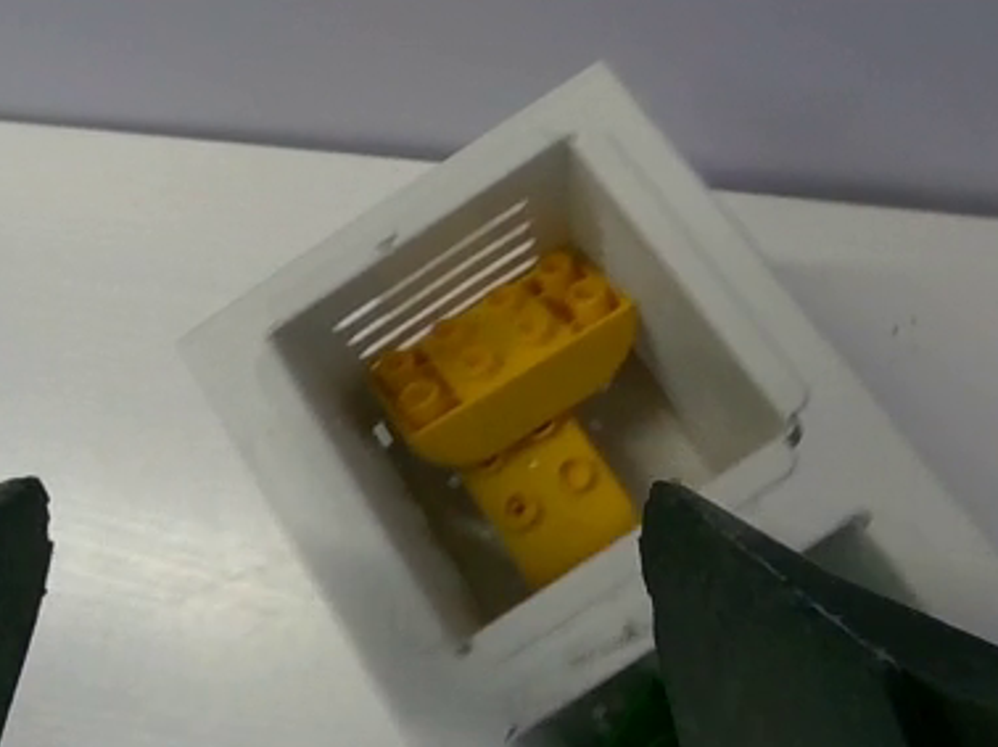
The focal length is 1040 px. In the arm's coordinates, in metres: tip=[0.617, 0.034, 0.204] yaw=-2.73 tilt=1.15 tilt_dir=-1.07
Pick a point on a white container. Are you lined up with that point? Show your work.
White container: at (386, 238)
Where the gripper would land if lowered straight down: (406, 545)
Gap right in the image ≈ -0.004 m
Gap up in the image ≈ 0.062 m
Image right, in the arm's axes = (cos(yaw), sin(yaw)) = (cos(-2.73), sin(-2.73)) = (-0.916, -0.400)
Image up, in the arm's axes = (-sin(yaw), cos(yaw)) = (0.400, -0.916)
Move = gap right · image right + gap up · image up = -0.004 · (-0.916, -0.400) + 0.062 · (0.400, -0.916) = (0.028, -0.055) m
Goal = tip + move = (0.617, 0.034) + (0.028, -0.055) = (0.645, -0.021) m
Length of the move = √(0.028² + (-0.055)²) = 0.062 m
Lined up (within 0.02 m)? 0.062 ≥ 0.02, so no
